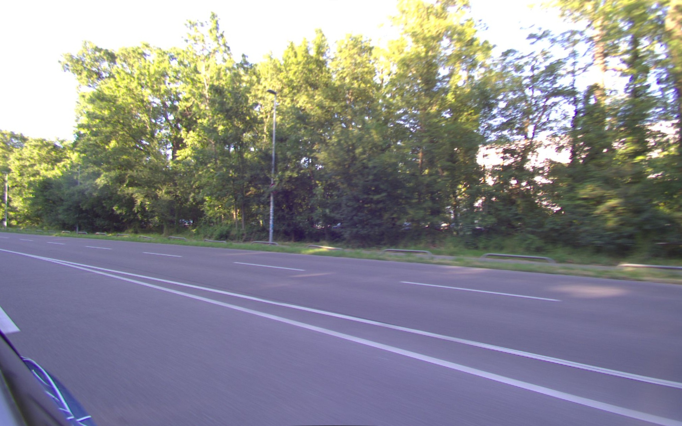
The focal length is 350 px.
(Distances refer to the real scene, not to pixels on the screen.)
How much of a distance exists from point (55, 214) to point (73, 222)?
34.7ft

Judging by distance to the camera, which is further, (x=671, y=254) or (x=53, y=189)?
(x=53, y=189)

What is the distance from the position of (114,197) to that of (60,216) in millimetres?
18337

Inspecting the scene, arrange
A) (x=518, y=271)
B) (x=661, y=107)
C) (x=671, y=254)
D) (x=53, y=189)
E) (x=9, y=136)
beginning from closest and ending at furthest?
(x=518, y=271) < (x=671, y=254) < (x=661, y=107) < (x=53, y=189) < (x=9, y=136)

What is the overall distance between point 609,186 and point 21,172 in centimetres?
7738

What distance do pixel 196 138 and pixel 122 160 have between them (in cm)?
942

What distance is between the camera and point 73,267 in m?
10.8

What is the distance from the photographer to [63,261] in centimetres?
1230

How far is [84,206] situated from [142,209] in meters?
6.79

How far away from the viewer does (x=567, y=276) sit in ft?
27.4

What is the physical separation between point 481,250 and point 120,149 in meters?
35.5

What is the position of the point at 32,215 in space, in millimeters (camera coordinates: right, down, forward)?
(-43309, 514, 50540)

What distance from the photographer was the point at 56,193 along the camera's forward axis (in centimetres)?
4086

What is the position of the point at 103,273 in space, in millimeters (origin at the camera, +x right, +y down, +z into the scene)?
(-6269, 1620, 9588)

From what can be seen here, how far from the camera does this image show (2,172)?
6031cm

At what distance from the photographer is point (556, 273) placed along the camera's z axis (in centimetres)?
883

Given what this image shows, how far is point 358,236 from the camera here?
17.5 m

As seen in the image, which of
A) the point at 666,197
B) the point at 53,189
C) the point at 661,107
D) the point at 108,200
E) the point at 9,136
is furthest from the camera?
the point at 9,136

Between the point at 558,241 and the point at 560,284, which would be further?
the point at 558,241

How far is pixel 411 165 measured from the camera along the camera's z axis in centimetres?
1887

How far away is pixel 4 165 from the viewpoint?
220 feet

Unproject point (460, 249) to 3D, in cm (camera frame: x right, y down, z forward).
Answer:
(517, 150, 1471)

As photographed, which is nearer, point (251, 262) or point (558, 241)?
point (251, 262)
